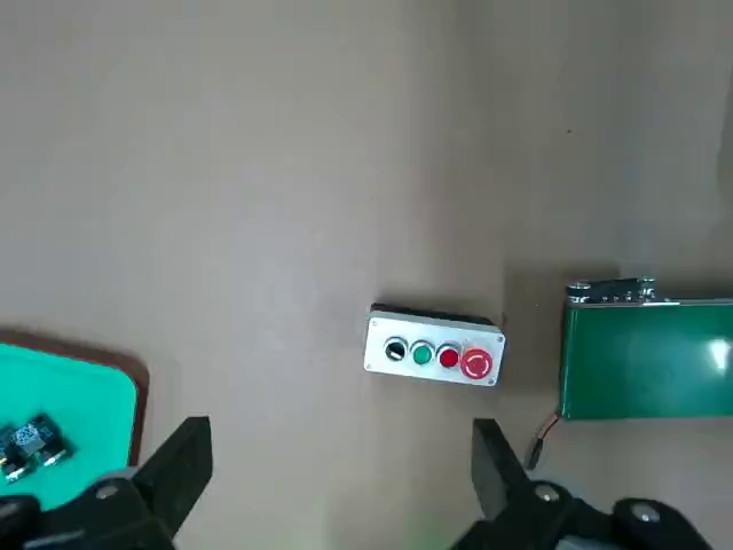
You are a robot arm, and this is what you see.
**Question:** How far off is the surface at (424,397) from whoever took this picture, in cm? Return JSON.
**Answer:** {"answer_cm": 64.2}

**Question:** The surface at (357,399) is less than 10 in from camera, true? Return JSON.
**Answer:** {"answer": false}

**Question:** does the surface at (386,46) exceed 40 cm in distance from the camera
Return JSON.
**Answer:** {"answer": true}

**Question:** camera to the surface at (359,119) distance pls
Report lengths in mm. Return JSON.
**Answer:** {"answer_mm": 562}

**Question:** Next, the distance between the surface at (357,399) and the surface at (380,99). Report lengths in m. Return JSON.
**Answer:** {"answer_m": 0.410}

